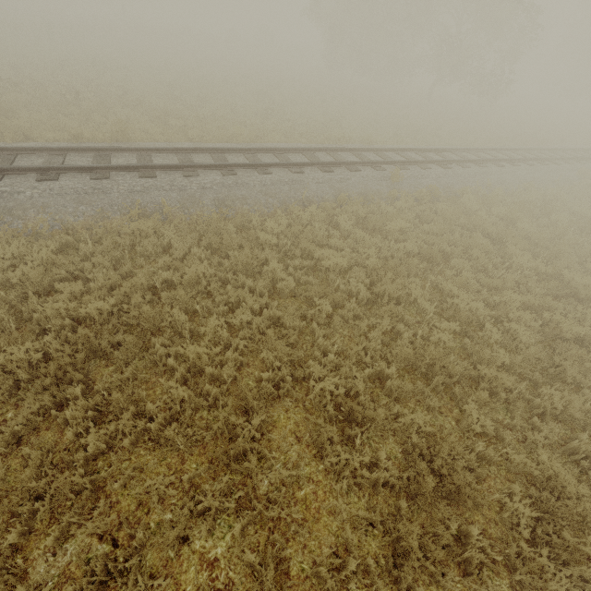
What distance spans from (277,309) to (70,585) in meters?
4.75

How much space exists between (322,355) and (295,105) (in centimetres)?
2002

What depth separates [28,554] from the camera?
10.4ft

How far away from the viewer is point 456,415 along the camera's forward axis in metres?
5.14

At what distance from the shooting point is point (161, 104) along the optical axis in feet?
51.9

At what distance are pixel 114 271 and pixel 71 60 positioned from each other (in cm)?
2473

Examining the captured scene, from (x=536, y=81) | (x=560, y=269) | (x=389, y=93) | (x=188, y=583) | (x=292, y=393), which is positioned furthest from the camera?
(x=536, y=81)

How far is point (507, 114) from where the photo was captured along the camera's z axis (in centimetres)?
3011

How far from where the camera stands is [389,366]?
17.9 ft

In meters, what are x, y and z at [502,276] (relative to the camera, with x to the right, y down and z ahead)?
(5.62, -0.51, 8.02)

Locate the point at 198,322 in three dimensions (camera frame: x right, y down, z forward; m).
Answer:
(-1.84, 0.51, 5.57)

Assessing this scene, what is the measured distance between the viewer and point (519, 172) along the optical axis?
48.1 feet

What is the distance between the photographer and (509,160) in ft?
49.8

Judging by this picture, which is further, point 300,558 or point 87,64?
point 87,64

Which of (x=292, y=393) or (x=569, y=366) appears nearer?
(x=292, y=393)

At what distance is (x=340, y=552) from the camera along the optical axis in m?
3.57

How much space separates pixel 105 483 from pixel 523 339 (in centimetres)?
775

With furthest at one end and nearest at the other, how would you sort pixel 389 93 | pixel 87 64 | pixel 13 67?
pixel 389 93
pixel 87 64
pixel 13 67

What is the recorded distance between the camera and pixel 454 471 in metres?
4.26

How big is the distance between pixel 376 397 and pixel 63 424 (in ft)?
15.6

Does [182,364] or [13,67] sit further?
[13,67]

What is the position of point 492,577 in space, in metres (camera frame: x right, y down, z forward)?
(2.40, 3.44, 3.60)
